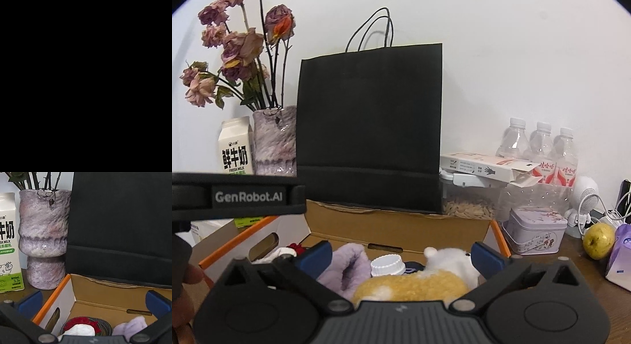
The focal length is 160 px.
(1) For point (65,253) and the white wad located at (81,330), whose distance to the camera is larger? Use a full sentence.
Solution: Out of point (65,253) and the white wad located at (81,330), the one further from the camera is point (65,253).
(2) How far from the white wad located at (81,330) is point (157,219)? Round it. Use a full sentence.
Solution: The distance from point (157,219) to the white wad located at (81,330) is 24 cm.
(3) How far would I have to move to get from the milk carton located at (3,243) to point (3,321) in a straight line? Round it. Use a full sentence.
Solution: The distance from the milk carton located at (3,243) to point (3,321) is 29 cm.
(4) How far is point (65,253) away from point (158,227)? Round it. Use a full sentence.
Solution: Measured point to point, point (65,253) and point (158,227) are 22 cm apart.
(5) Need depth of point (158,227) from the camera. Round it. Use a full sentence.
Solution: From where the picture was taken, point (158,227) is about 29 cm away.
